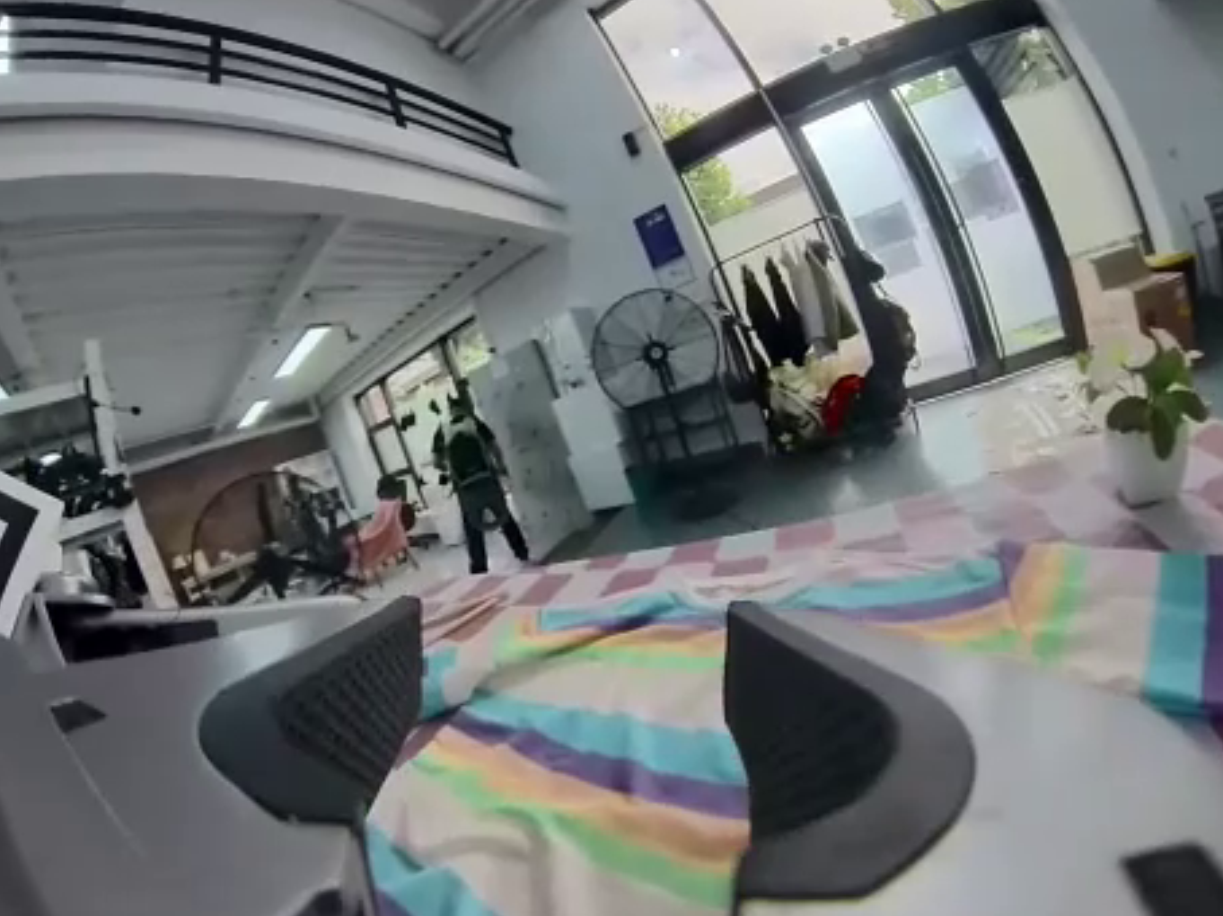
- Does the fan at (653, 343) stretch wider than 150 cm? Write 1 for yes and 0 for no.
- 0
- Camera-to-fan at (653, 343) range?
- Around 242 cm.
